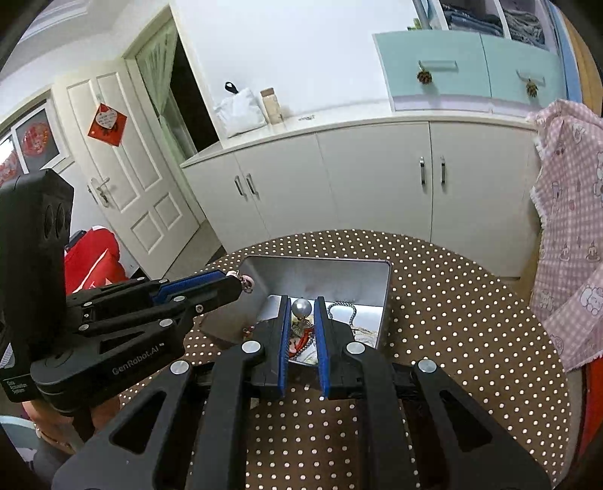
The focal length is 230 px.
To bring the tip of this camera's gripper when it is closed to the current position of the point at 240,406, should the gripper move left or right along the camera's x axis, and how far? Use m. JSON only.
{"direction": "left", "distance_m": 0.018}

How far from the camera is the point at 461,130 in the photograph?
508 millimetres

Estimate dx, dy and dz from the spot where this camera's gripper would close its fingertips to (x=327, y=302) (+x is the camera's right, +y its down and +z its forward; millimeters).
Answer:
(27, 22, 109)

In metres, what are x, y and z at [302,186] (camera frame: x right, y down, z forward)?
(0.007, -0.233, 0.886)

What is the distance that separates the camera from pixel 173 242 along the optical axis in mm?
1883

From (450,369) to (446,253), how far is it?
0.462ft

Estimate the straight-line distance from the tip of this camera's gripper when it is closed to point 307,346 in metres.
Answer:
0.095

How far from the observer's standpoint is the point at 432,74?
19.60 inches

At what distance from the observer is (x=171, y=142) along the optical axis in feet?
5.969

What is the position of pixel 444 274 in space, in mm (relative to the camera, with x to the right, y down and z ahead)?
(156, 30, 217)

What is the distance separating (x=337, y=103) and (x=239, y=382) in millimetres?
1228

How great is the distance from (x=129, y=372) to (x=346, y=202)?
85.7 cm

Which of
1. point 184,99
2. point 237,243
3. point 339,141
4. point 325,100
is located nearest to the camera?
point 339,141

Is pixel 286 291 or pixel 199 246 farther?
pixel 199 246

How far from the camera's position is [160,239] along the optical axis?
5.745ft

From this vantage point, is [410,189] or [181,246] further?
[181,246]

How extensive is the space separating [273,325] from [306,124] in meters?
0.855

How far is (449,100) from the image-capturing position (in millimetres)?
533

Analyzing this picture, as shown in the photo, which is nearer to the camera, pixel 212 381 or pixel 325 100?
pixel 212 381

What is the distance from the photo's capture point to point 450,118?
507mm

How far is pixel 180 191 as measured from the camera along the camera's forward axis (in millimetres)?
2001

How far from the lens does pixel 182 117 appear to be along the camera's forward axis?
1933mm

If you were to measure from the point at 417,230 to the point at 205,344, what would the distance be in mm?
809

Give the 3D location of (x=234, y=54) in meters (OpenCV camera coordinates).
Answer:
(-0.374, -1.096, 0.957)

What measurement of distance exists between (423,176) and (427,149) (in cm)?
9.5

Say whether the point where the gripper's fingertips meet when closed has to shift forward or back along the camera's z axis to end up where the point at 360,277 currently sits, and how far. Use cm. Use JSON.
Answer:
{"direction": "forward", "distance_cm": 6.6}

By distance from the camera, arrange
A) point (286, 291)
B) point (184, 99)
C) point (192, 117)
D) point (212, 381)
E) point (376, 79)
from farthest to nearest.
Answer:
point (192, 117) → point (184, 99) → point (376, 79) → point (286, 291) → point (212, 381)
